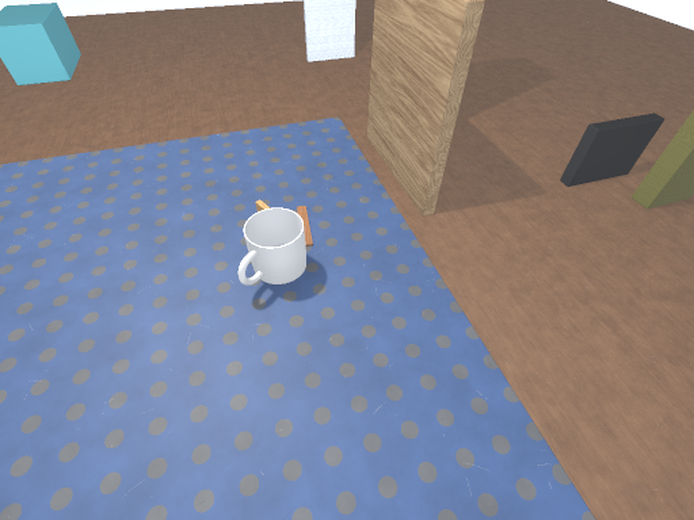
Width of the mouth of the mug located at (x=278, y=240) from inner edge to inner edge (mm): 83 millimeters
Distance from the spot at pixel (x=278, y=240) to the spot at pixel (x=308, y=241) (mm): 50 millimeters
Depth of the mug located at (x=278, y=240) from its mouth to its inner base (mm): 77 millimeters
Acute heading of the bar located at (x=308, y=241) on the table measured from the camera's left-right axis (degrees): 79 degrees
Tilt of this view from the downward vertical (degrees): 42 degrees
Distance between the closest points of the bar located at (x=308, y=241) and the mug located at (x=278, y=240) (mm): 9 millimeters
